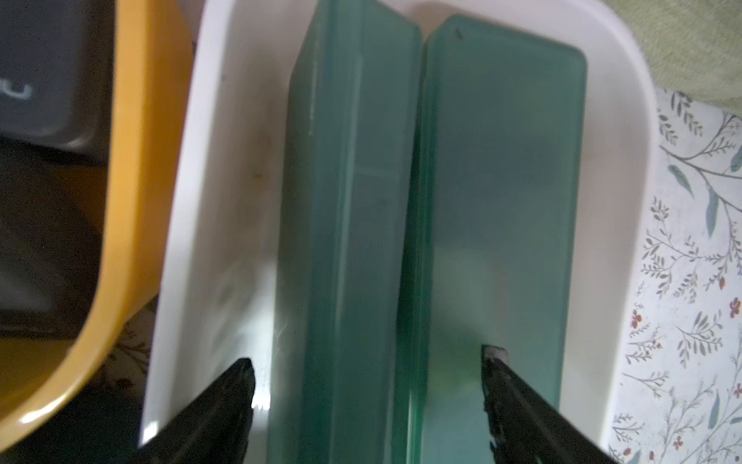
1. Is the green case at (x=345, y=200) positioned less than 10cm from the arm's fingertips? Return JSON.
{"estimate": true}
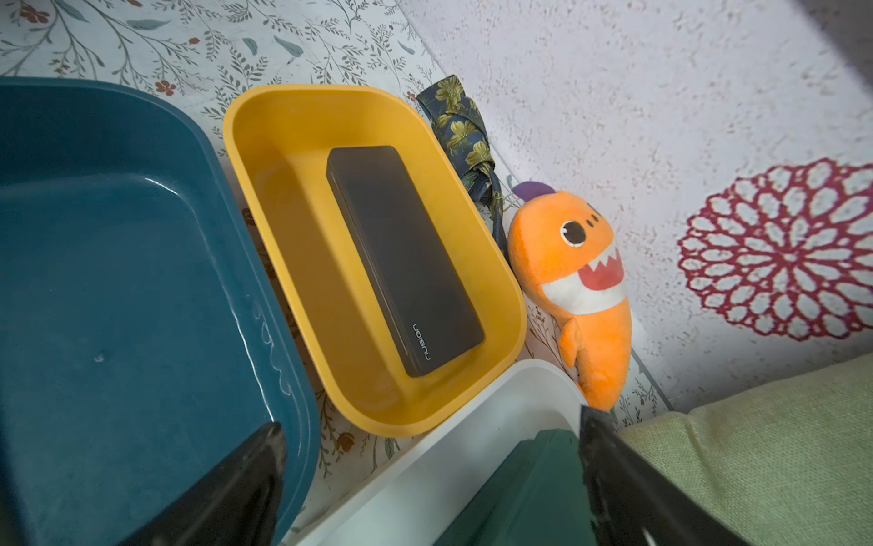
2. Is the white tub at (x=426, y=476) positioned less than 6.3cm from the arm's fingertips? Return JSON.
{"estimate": false}
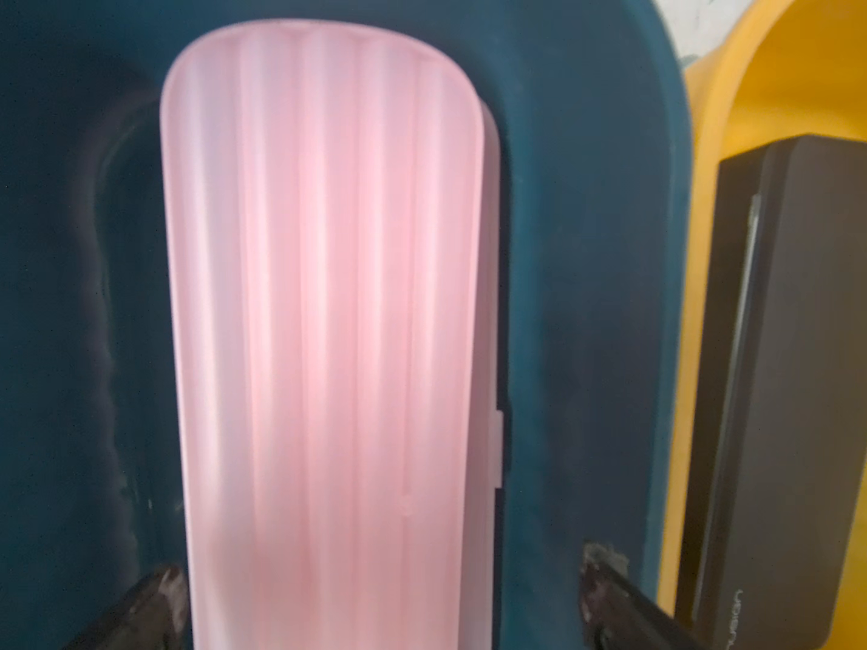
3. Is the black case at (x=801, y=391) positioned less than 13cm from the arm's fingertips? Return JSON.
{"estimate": false}
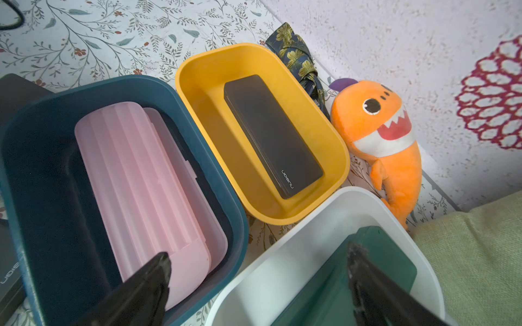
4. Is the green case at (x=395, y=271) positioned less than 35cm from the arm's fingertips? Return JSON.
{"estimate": true}
